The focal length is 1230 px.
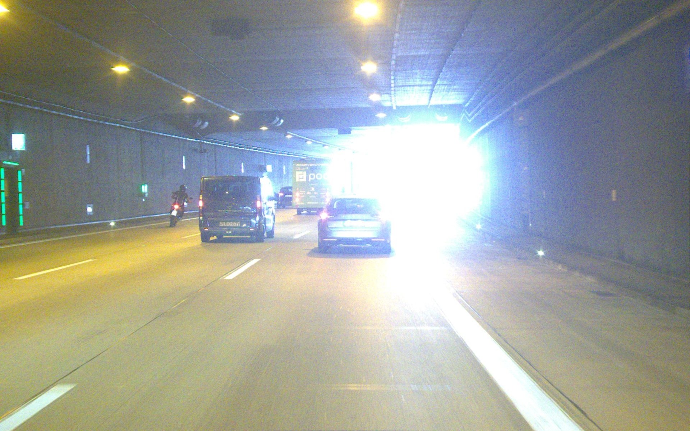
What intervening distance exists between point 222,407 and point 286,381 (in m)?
1.23

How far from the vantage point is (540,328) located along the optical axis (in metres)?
13.8

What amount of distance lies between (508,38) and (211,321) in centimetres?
1770

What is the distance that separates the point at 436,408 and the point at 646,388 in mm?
2008

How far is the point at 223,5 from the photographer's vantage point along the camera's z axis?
2343 cm

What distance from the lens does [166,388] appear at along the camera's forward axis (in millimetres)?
9528

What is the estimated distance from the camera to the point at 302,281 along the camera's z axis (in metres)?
20.5

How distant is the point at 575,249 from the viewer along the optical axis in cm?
2866

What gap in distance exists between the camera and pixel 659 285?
1829 cm

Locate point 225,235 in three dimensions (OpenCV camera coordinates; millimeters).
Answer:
(-3351, 682, 35240)

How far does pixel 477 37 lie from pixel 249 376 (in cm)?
2091

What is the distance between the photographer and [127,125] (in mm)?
53454

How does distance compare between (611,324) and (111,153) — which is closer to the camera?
(611,324)

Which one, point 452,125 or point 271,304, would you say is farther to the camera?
point 452,125

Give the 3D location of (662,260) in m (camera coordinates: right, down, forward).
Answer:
(5.42, 0.84, 20.84)

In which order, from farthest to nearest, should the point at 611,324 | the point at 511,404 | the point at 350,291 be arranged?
1. the point at 350,291
2. the point at 611,324
3. the point at 511,404

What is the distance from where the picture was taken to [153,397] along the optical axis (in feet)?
30.1

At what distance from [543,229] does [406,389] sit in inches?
1088

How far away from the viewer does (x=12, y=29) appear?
2550 centimetres

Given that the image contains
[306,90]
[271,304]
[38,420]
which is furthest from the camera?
[306,90]

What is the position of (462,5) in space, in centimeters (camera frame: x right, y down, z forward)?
(238, -405, 2443)

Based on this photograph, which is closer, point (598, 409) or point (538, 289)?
point (598, 409)

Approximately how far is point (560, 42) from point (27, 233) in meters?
18.2
